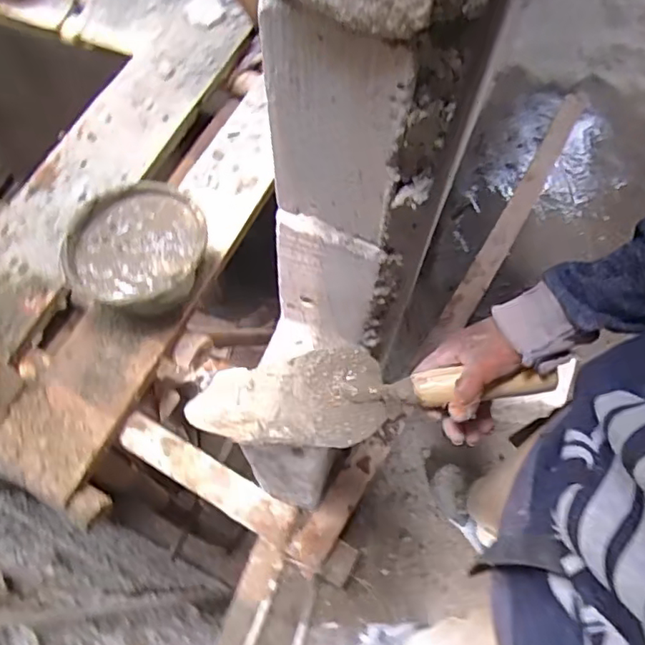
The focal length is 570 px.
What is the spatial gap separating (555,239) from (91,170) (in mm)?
1110

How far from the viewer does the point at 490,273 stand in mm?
1296

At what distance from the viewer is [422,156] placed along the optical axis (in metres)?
0.388

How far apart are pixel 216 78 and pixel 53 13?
0.431 metres

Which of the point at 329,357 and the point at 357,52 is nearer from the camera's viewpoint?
the point at 357,52

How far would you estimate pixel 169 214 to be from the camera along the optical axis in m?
1.060

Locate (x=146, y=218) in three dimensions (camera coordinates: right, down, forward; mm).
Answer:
(-325, -193, 1064)

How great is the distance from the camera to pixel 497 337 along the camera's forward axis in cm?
47.3

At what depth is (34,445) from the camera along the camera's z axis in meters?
1.025

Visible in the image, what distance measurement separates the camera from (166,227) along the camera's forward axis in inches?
41.60

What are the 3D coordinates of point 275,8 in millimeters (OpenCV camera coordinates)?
(-26, -174, 318)

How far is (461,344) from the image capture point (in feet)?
1.633

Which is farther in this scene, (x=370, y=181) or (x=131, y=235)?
(x=131, y=235)

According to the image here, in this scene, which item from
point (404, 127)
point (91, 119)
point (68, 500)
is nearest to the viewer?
point (404, 127)

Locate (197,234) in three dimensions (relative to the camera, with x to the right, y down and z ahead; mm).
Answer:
(-230, -162, 1054)

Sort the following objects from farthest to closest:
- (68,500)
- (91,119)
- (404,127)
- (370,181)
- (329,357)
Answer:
(91,119) → (68,500) → (329,357) → (370,181) → (404,127)

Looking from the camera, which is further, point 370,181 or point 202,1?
point 202,1

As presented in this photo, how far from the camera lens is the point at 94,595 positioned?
1.346m

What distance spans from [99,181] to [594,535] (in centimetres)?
117.2

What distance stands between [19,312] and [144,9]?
97.2 centimetres

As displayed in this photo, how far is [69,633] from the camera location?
96.9 cm

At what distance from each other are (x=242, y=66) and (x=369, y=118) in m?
1.301

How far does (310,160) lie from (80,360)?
866 millimetres
